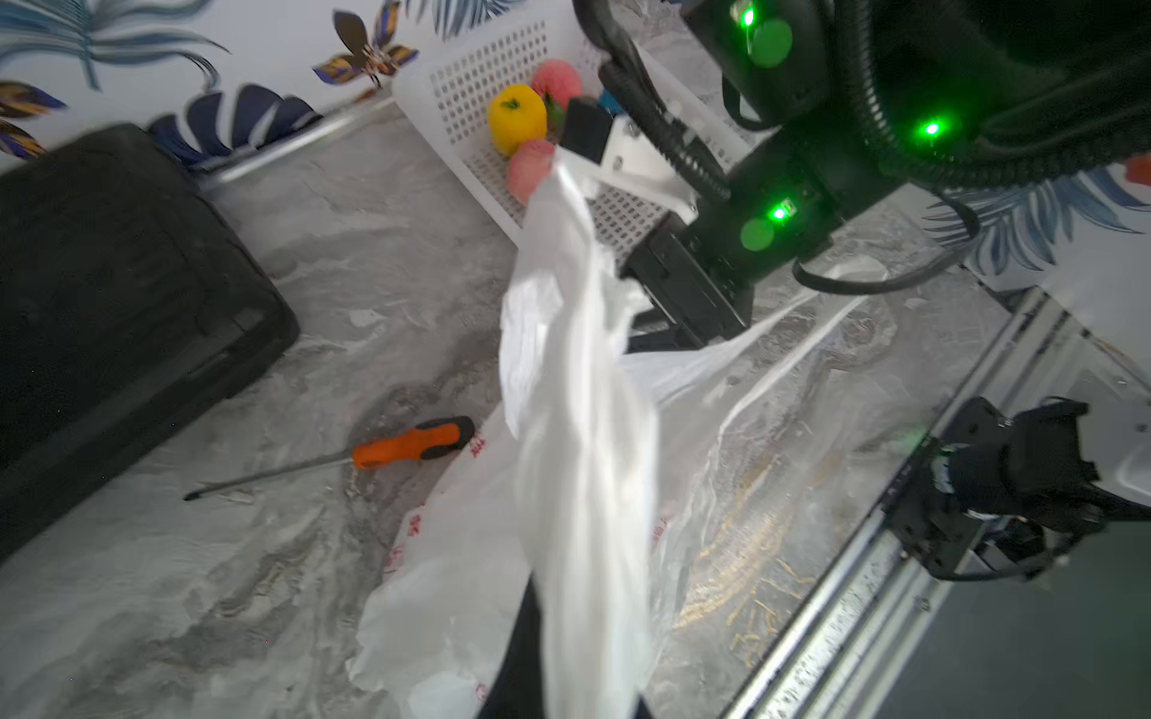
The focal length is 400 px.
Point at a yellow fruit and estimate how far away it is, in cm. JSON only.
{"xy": [518, 117], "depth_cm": 45.9}
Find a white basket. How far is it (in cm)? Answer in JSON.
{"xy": [479, 81], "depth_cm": 46.9}
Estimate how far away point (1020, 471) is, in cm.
35.2
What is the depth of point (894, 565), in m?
0.404
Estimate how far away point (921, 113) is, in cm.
14.9
